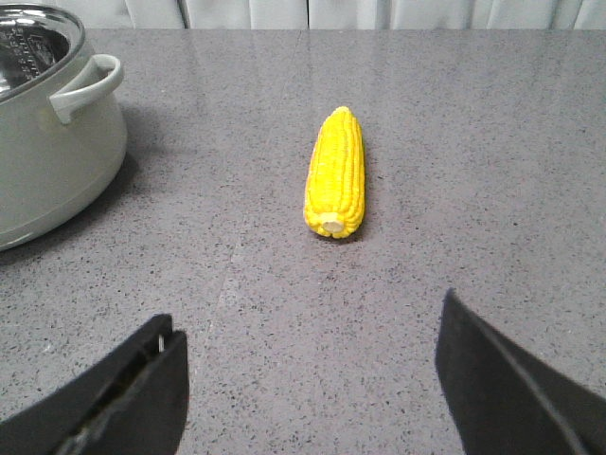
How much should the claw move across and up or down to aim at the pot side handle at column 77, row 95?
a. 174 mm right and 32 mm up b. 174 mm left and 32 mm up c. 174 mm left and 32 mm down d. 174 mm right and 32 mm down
b. 174 mm left and 32 mm up
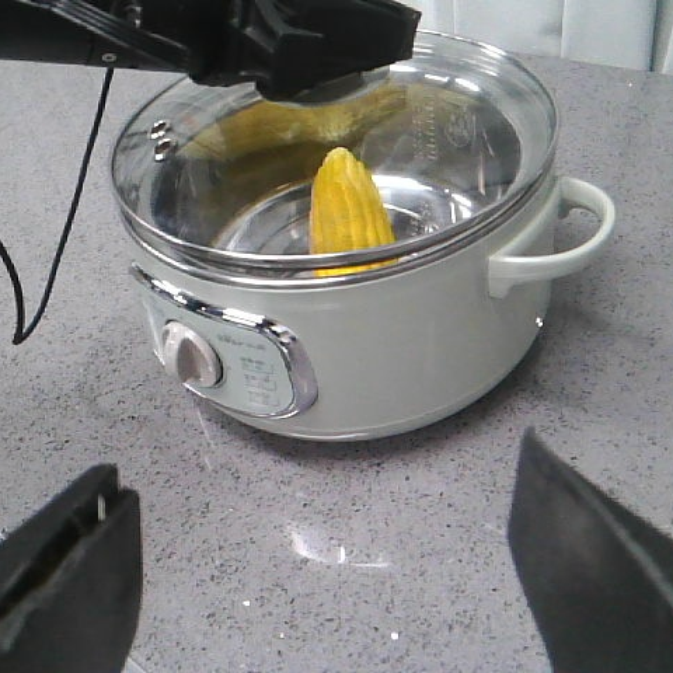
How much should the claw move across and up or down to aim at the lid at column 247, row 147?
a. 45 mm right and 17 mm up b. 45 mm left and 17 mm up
b. 45 mm left and 17 mm up
